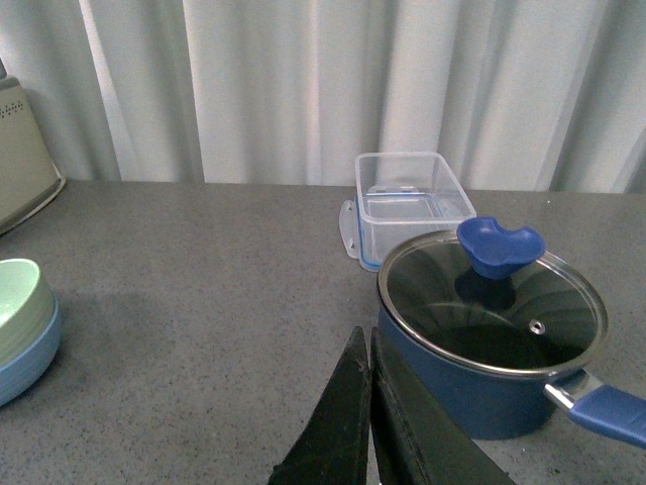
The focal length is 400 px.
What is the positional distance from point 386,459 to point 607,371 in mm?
381

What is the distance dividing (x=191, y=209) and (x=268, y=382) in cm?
36.3

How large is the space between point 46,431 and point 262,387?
0.550 feet

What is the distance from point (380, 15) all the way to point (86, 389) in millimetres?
574

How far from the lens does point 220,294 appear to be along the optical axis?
449 mm

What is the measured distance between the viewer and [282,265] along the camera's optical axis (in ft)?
1.625

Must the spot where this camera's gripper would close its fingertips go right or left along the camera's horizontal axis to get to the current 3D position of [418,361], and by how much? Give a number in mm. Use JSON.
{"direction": "right", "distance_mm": 58}

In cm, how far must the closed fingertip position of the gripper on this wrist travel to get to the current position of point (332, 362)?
27.8

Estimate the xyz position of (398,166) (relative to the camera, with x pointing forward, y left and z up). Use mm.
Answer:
(651, -121, 131)

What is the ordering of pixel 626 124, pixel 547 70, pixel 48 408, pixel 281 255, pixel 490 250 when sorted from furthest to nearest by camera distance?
pixel 626 124 → pixel 547 70 → pixel 281 255 → pixel 48 408 → pixel 490 250

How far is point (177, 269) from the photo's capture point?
0.491m

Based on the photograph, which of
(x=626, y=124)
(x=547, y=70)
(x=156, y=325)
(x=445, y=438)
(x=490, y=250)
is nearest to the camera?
(x=445, y=438)

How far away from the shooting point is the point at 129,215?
1.996ft

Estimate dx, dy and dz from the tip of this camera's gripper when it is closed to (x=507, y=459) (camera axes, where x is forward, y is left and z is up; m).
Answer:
(0.191, -0.126, -0.132)

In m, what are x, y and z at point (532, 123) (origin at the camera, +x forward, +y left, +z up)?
(0.613, -0.321, 0.190)

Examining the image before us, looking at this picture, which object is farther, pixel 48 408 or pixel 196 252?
pixel 196 252

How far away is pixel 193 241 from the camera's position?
0.543 metres

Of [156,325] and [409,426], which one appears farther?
[156,325]

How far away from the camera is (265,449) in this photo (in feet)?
0.970

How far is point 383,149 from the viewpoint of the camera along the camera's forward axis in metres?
0.653

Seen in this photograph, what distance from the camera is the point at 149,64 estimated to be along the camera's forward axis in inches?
23.66

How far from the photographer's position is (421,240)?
369mm

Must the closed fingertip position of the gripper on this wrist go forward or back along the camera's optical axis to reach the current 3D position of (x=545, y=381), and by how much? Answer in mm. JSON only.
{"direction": "forward", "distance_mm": 153}

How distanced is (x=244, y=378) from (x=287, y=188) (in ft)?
1.303

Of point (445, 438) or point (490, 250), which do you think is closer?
point (445, 438)

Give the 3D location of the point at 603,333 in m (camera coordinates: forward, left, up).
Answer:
(0.271, -0.191, -0.059)

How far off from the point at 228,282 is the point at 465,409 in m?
0.290
